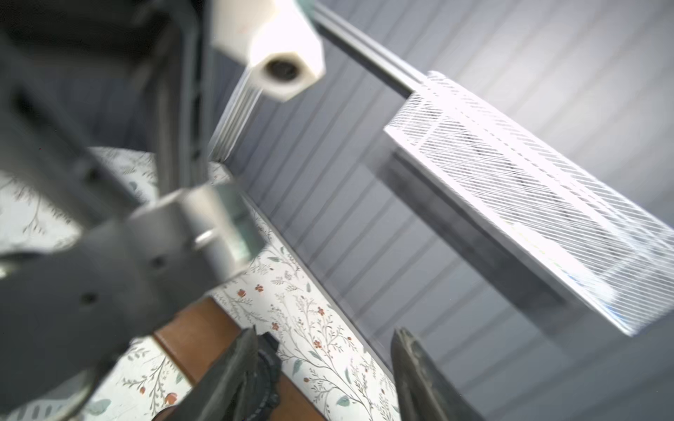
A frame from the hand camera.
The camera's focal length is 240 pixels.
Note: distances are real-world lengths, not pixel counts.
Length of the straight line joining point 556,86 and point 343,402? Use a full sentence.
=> Taking depth into account, point 556,86 and point 343,402 are 60.7 cm apart.
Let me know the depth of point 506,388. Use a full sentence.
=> Point 506,388 is at a depth of 45.1 cm.
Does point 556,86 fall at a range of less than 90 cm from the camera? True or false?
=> true
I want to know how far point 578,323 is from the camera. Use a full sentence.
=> From the lens, point 578,323 is about 39.9 cm away.
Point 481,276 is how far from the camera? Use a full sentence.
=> The camera depth at point 481,276 is 45.6 cm.
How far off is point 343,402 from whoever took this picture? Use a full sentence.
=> The depth of point 343,402 is 39.3 cm.
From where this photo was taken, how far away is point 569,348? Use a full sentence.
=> The distance from the camera to point 569,348 is 40.7 cm.
